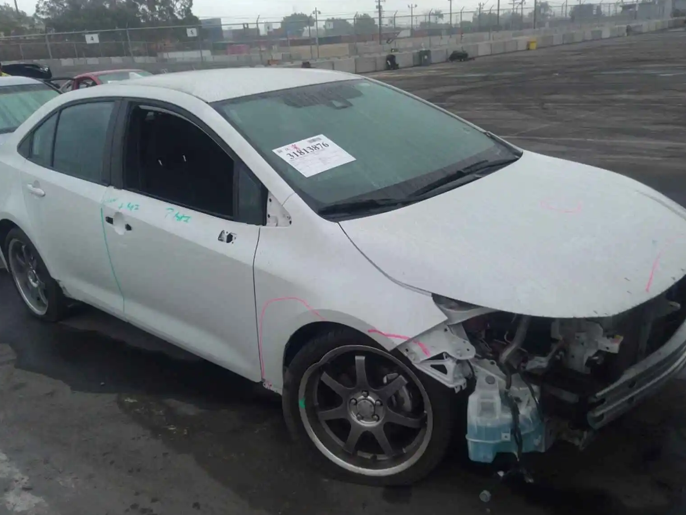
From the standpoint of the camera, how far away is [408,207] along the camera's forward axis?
302 cm

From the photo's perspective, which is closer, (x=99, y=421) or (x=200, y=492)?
(x=200, y=492)

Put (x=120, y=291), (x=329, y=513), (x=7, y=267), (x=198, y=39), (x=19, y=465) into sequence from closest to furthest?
(x=329, y=513) → (x=19, y=465) → (x=120, y=291) → (x=7, y=267) → (x=198, y=39)

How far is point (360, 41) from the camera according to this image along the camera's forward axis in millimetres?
39310

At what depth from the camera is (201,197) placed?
11.0 ft

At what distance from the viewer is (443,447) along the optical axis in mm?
2713

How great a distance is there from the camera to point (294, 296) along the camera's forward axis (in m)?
2.88

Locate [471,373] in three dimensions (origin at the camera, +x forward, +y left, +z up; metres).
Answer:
(2.56, -0.51, -0.46)

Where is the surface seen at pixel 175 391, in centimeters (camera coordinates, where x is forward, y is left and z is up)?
(395, 101, -81)

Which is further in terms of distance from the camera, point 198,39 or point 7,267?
point 198,39

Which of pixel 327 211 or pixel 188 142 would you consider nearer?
pixel 327 211

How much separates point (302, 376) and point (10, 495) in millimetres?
1533

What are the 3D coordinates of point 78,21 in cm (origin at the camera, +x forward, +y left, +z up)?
(4775, 1905, 1700)

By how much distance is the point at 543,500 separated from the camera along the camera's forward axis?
280cm

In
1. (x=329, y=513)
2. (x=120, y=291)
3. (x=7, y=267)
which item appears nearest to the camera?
(x=329, y=513)

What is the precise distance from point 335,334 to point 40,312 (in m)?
3.22

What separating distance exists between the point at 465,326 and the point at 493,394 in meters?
0.31

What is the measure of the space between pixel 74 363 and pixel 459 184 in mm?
2864

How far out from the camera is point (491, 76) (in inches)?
943

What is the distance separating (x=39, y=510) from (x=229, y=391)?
1.19 metres

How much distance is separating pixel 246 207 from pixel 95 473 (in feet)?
5.00

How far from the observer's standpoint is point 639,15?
6527 centimetres

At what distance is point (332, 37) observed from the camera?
36.1 metres
